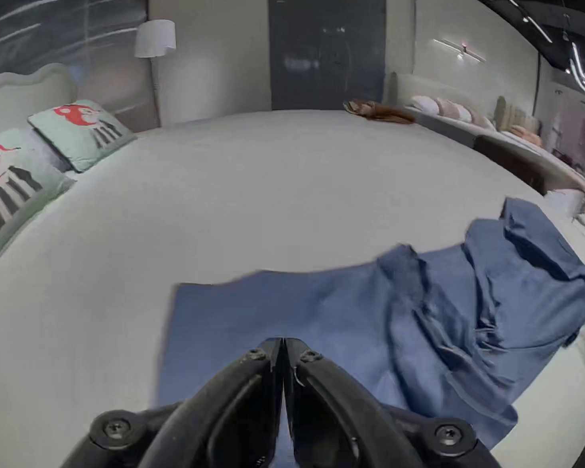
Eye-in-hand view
farther object (pixel x=264, y=175 | pixel x=243, y=111)	Pixel x=243, y=111.
